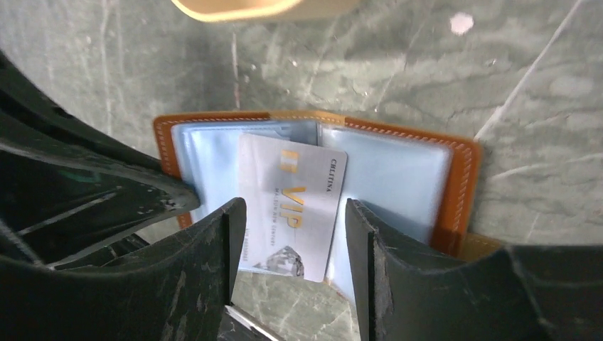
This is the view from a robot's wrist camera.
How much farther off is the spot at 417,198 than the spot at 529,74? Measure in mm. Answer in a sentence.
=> Measured from the camera, the spot at 417,198 sits behind the spot at 529,74 by 25 millimetres.
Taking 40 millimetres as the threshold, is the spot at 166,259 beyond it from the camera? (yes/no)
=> Yes
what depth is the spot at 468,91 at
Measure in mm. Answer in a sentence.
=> The estimated depth of the spot at 468,91 from the camera is 113 millimetres.
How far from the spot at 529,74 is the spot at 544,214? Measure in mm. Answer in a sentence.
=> The spot at 544,214 and the spot at 529,74 are 50 millimetres apart.
